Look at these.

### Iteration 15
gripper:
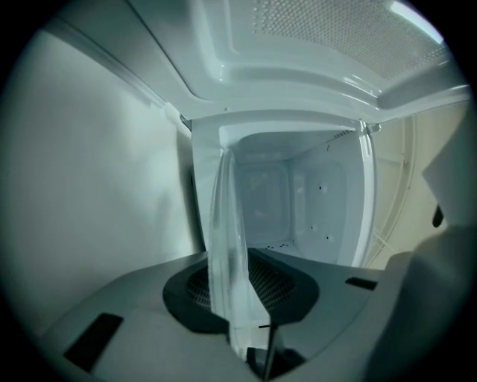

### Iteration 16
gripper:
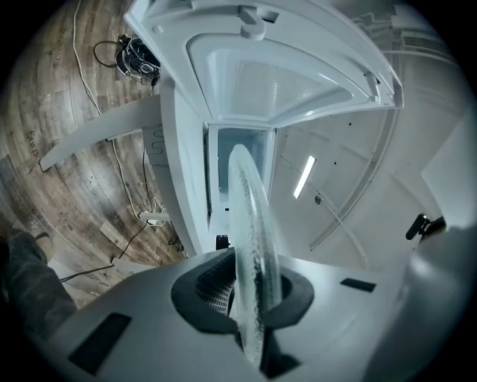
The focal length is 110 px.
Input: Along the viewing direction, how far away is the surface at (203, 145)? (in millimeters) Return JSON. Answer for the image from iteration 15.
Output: {"result_mm": 97}
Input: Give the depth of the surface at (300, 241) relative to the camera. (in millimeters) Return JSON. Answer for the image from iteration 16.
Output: {"result_mm": 3324}
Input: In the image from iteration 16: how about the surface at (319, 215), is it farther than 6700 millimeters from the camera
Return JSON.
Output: {"result": false}
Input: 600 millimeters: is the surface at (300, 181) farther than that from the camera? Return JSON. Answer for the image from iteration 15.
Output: {"result": false}
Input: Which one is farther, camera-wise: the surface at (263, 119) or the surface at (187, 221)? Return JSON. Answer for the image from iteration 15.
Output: {"result": "surface at (187, 221)"}
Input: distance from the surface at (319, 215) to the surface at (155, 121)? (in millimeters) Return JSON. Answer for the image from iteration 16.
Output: {"result_mm": 3828}
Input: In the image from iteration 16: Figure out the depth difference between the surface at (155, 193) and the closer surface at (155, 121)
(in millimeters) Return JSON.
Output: {"result_mm": 943}
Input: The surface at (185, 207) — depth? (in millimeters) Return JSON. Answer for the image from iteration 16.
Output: {"result_mm": 207}
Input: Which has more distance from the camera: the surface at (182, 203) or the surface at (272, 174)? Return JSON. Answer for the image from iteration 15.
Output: {"result": "surface at (272, 174)"}
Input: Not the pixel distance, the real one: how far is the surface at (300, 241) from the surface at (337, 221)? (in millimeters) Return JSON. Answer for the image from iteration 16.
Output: {"result_mm": 1450}
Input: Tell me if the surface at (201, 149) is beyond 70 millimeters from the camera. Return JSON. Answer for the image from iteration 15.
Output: {"result": true}
